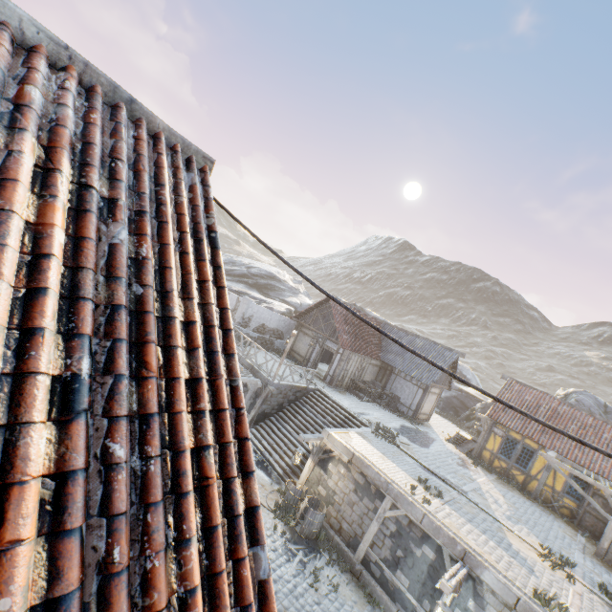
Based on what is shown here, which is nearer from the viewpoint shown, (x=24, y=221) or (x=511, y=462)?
(x=24, y=221)

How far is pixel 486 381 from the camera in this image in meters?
60.9

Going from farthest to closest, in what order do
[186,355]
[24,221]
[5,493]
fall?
[186,355]
[24,221]
[5,493]

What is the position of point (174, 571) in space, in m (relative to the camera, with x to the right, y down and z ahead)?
(-0.68, 1.37, 1.58)

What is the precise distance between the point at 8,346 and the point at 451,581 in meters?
11.2

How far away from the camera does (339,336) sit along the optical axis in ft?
70.2

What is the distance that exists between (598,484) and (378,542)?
1096cm

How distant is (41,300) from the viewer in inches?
60.8

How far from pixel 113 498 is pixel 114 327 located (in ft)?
2.93

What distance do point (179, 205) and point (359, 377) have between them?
22557 millimetres

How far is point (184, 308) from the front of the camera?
2365 mm

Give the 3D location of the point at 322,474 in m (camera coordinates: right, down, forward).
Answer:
(0.73, 7.37, 13.36)

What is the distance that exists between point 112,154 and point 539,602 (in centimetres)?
1381

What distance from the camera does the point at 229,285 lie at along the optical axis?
33281 millimetres

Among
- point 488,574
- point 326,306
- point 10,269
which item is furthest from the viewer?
point 326,306

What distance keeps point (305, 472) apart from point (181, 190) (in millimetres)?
13913

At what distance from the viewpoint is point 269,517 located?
11859 mm

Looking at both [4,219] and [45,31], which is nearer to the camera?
[4,219]

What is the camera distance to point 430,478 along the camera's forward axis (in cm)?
1373

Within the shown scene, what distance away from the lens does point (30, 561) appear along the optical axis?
1176 millimetres

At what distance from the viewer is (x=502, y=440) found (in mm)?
19000

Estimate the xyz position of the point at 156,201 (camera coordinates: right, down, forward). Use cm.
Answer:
(-127, -89, 260)

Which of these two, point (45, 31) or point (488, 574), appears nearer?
point (45, 31)
